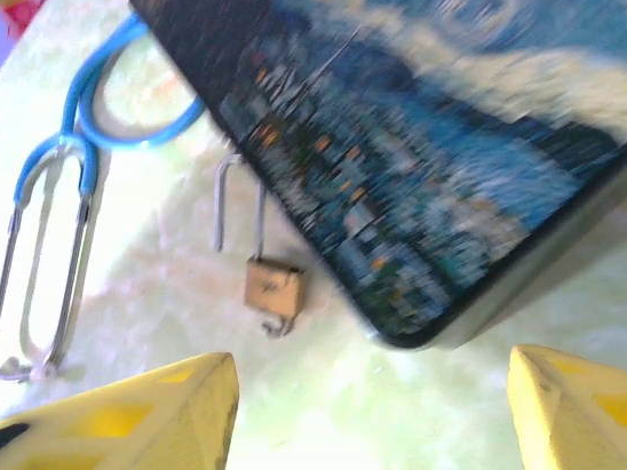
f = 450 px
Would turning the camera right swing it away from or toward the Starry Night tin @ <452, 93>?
Toward
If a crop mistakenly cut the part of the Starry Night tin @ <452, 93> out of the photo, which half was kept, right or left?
Left
